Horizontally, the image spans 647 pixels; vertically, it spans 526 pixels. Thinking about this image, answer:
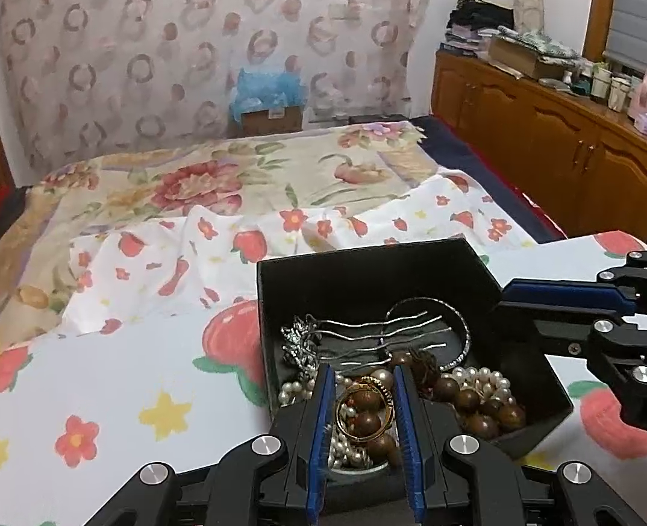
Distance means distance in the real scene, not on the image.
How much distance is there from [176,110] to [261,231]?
136.4cm

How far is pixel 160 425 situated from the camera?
18.5 centimetres

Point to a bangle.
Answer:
(429, 304)

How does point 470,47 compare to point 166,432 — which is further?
point 470,47

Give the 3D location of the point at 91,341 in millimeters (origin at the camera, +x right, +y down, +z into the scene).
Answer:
(-173, 55, 230)

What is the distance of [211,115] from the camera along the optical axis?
1.788 metres

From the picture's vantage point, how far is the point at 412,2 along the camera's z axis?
5.312 ft

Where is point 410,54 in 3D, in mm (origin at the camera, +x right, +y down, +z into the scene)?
(467, -1213, 1858)

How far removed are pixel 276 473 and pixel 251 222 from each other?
2.393 feet

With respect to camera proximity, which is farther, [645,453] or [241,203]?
[241,203]

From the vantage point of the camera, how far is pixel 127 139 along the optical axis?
1699mm

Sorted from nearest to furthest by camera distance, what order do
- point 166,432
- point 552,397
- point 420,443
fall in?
point 420,443, point 552,397, point 166,432

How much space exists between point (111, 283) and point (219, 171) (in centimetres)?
52.4

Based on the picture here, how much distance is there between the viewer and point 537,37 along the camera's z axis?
4.167ft

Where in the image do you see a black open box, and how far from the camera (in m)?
(365, 264), 0.216 m

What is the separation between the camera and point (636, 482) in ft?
0.433

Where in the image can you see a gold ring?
[364, 417]

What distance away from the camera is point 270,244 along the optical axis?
28.56 inches

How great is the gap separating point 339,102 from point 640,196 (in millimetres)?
1553

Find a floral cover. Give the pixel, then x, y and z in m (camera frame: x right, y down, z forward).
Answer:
[221, 186], at (-0.281, -0.210, 0.981)

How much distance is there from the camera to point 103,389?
0.201m
